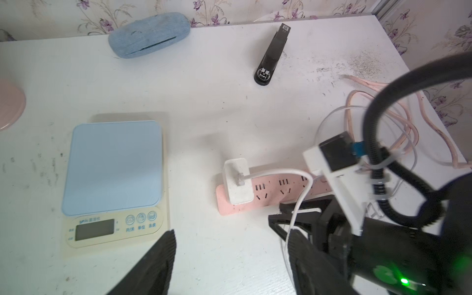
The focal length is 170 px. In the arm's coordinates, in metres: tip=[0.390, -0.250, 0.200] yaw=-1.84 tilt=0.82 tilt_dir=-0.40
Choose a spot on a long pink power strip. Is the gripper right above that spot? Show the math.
Long pink power strip: pixel (277, 188)
Going straight down, the gripper lands at: (217, 219)
Gap right in the image ≈ 0.098 m
Gap up in the image ≈ 0.045 m
Image right, in the arm's axes = (cos(yaw), sin(yaw)) = (cos(-1.84), sin(-1.84)) = (-0.266, -0.964)
Image up, in the arm's axes = (-sin(yaw), cos(yaw)) = (0.964, -0.266)
Move = gap right · image right + gap up · image up = 0.098 · (-0.266, -0.964) + 0.045 · (0.964, -0.266) = (0.017, -0.106) m
Goal = tip + move = (0.390, -0.250) + (0.017, -0.106) = (0.407, -0.356) m
Length of the move = √(0.017² + (-0.106)²) = 0.107 m
Lined up (within 0.02 m)? 0.107 ≥ 0.02, so no
